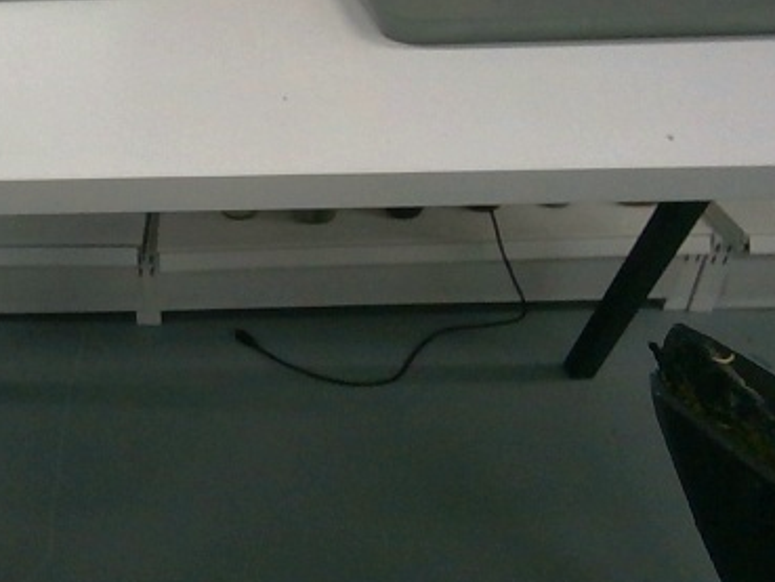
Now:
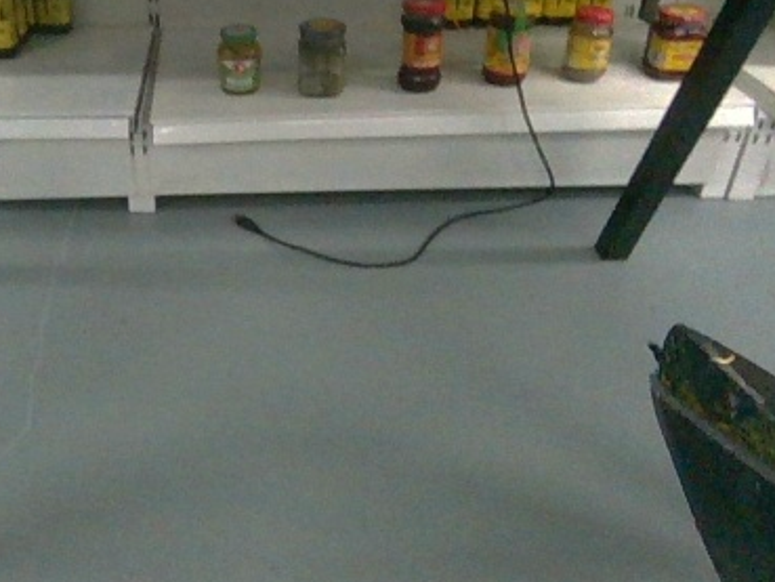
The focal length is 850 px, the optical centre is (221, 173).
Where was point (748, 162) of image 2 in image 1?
[707, 280]
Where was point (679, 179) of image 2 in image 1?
[652, 293]
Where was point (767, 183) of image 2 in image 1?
[725, 297]
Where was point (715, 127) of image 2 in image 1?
[675, 253]
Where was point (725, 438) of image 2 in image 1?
on the gripper
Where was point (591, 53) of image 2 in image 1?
hidden
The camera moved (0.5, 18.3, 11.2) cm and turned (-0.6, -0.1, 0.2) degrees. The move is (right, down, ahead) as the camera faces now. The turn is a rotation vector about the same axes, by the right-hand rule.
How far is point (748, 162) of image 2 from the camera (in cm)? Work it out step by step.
Same point in image 1: (707, 280)
Lens distortion: too large to triangulate
Depth by eye: about 132.1 cm
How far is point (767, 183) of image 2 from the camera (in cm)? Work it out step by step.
Same point in image 1: (725, 297)
Lens distortion: too large to triangulate
Depth by eye: about 134.6 cm
